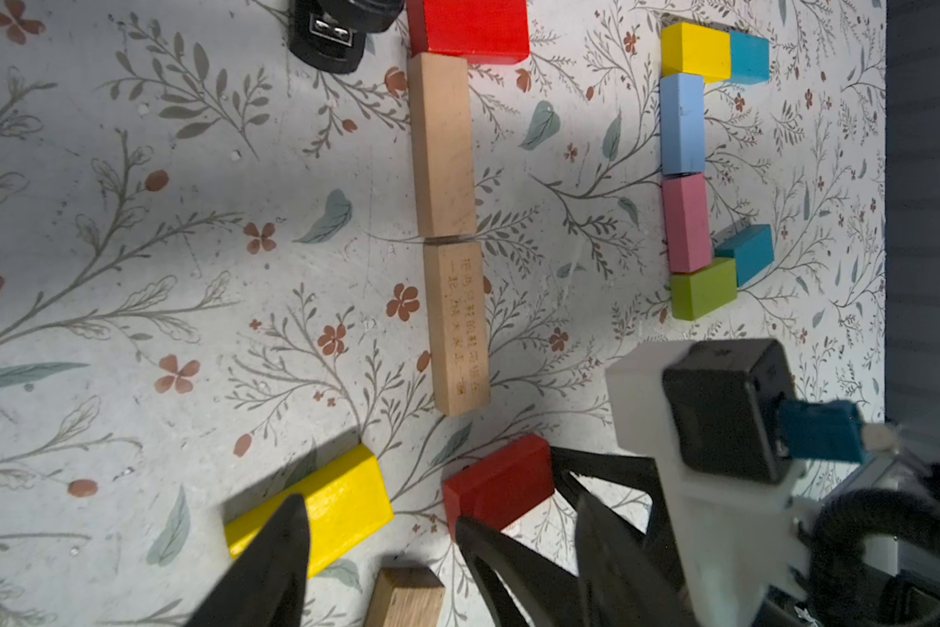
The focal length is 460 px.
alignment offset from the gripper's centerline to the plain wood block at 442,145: right 0.001 meters, up 0.038 meters
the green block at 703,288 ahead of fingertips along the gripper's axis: 0.212 meters
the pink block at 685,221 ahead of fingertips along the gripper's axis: 0.219 meters
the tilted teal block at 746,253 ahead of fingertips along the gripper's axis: 0.250 meters
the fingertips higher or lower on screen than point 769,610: higher
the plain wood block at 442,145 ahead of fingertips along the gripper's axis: 0.140 meters
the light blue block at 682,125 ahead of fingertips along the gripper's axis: 0.242 meters
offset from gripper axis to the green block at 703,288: right 0.183 meters, down 0.072 meters
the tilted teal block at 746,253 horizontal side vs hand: right
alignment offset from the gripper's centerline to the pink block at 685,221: right 0.164 meters, down 0.029 meters
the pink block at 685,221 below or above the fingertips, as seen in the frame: above
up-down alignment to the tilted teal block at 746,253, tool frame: down 0.066 meters
